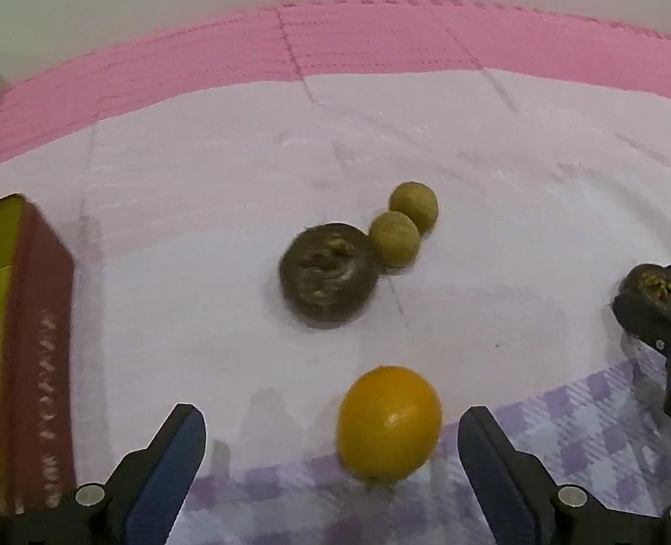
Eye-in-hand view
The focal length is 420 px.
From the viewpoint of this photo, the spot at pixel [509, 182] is 22.6 centimetres away.
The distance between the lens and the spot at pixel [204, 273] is 18.9 centimetres.
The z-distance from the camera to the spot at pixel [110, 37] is 32.1 centimetres.
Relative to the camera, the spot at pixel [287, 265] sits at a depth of 17.0 centimetres.
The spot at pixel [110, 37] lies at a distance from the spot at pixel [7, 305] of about 33.1 centimetres.
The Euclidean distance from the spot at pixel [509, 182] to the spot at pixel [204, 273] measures 17.5 centimetres.
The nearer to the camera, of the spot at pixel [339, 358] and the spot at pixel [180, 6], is the spot at pixel [339, 358].
